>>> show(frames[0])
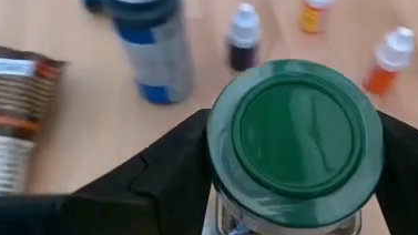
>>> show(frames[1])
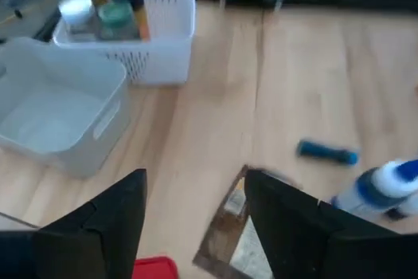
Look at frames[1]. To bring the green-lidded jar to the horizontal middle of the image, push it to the right.
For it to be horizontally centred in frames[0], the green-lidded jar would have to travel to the left.
